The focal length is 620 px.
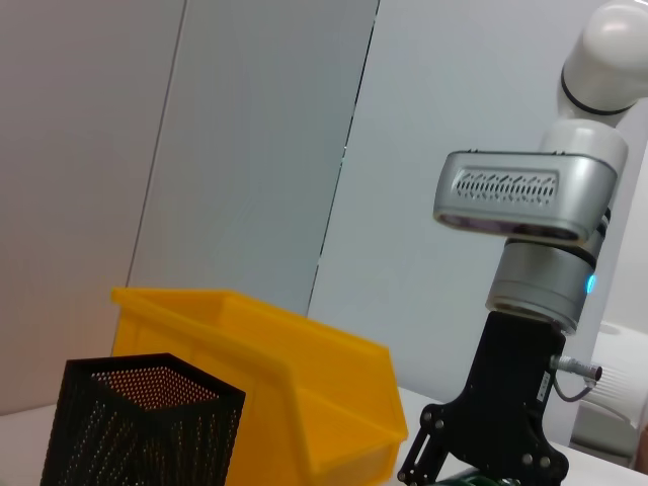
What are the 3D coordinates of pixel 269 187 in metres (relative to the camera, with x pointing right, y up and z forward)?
(-0.061, 0.074, 0.787)

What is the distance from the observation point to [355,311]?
37.40 inches

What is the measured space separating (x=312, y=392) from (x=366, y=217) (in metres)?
0.446

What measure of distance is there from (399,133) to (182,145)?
0.403 metres

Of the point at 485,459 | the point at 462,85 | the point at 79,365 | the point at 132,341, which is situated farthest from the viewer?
the point at 462,85

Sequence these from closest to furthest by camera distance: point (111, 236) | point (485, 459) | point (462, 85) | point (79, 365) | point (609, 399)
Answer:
point (79, 365), point (485, 459), point (111, 236), point (462, 85), point (609, 399)

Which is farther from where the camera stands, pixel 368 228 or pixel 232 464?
pixel 368 228

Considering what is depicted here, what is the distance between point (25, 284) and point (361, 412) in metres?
0.290

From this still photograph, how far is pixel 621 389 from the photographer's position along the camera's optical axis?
2.684m

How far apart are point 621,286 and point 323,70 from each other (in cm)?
226.7

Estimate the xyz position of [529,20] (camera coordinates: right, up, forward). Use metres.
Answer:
(0.290, 0.309, 0.854)

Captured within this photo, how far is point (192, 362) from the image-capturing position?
452mm

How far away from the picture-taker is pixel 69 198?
51.3cm

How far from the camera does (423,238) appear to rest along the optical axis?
2.985 ft

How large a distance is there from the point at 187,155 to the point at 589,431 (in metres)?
2.348

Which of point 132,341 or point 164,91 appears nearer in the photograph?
point 132,341

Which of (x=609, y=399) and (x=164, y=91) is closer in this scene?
(x=164, y=91)

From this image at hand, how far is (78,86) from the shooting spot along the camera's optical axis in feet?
1.624

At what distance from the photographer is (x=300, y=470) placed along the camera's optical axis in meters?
0.390

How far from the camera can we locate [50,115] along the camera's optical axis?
1.571ft

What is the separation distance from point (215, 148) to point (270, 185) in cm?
13.5

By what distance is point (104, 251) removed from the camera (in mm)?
562

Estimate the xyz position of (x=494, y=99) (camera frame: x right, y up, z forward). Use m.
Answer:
(0.249, 0.206, 0.872)
